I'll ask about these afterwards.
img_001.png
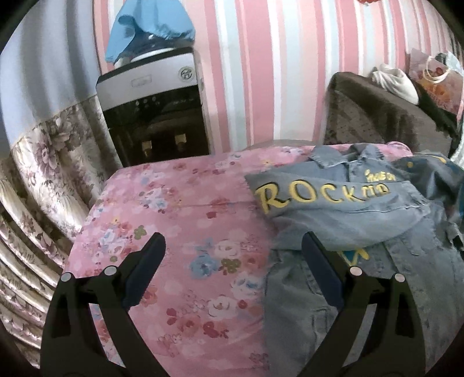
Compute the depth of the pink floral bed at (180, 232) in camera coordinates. 275mm
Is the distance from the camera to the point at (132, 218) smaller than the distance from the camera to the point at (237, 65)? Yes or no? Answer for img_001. yes
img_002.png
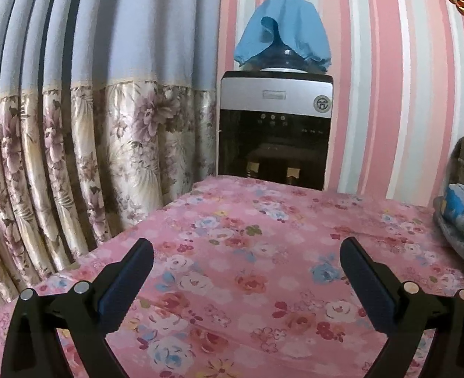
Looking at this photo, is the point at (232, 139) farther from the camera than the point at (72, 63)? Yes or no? yes
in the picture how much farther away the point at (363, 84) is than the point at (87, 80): 390mm
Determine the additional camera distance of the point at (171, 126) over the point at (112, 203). 105mm
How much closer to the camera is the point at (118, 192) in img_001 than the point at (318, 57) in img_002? 212mm
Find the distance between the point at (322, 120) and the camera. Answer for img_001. 879mm
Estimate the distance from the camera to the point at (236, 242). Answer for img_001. 253mm
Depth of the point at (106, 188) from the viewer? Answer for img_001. 393mm
